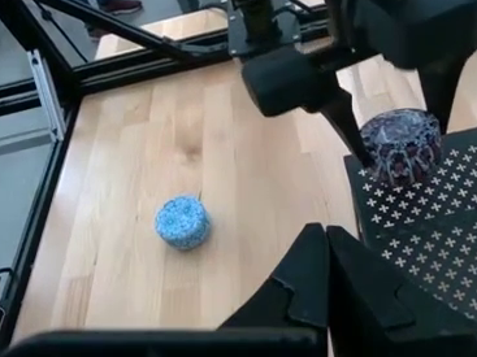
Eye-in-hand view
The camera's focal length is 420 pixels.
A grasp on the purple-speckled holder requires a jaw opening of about 51 millimetres.
